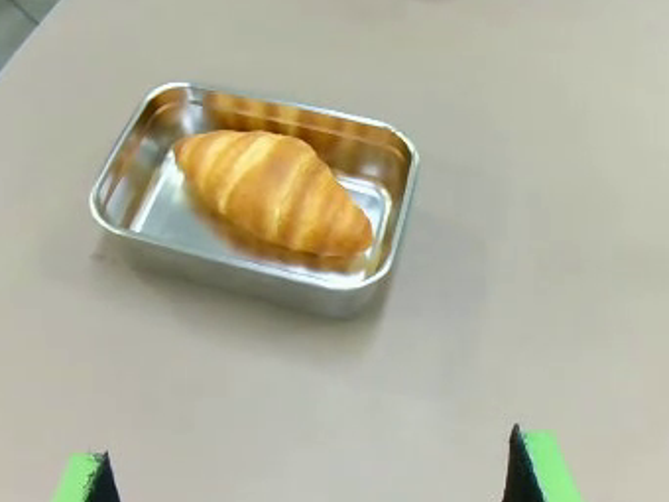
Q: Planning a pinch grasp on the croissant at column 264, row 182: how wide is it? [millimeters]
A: 68mm
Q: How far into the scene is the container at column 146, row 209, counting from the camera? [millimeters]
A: 475mm
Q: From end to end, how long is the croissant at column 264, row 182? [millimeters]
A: 140mm
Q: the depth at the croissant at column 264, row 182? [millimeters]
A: 436mm
